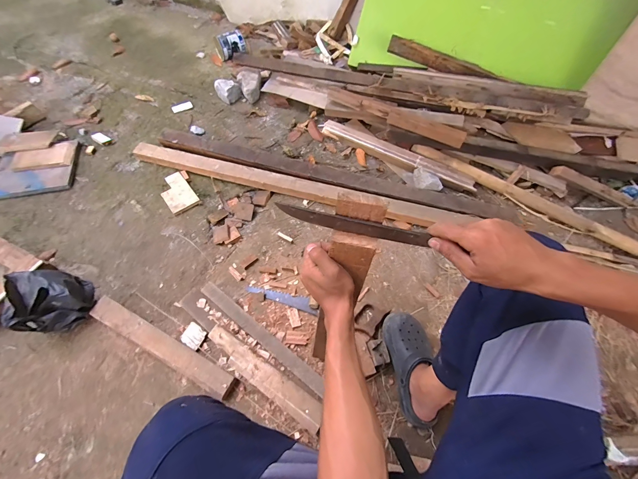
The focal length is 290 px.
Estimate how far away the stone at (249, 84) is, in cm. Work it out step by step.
Edge pixels: (249, 69), (249, 103)
Physical size: about 16.3 cm
Size in the image = 103 - 69 = 34 px
Depth = focal length * physical size / size in the image = 290 * 16.3 / 34 = 139.0 cm
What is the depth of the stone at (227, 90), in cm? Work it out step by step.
Edge pixels: (215, 91), (241, 91)
Physical size: about 12.3 cm
Size in the image = 241 - 215 = 26 px
Depth = focal length * physical size / size in the image = 290 * 12.3 / 26 = 137.2 cm
